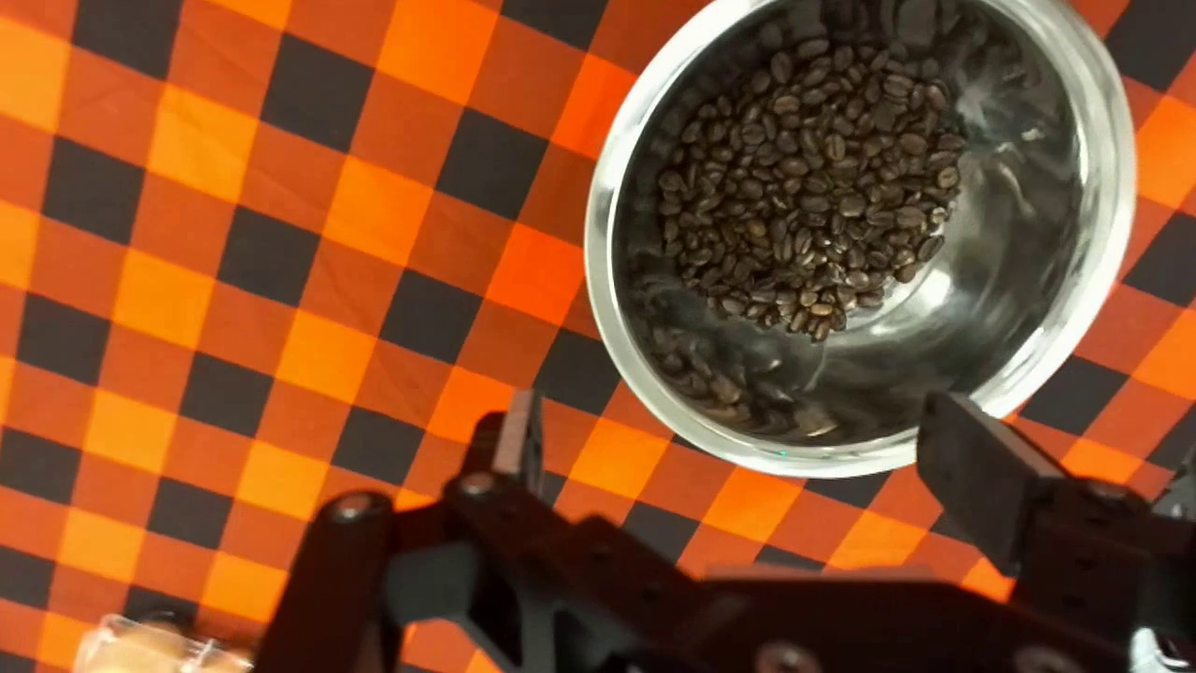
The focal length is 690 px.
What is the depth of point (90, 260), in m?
0.325
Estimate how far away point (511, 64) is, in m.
0.296
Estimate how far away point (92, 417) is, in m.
0.355
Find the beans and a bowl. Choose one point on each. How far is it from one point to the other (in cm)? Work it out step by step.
Beans: pixel (812, 188), depth ≈ 28.8 cm
Bowl: pixel (1013, 280), depth ≈ 28.7 cm
Gap in the image plane ≈ 9.2 cm
Depth gap = 28.8 - 28.7 = 0.1 cm
Distance = √(gap in the image plane² + depth gap²) = √(9.2² + 0.1²) = 9.2 cm
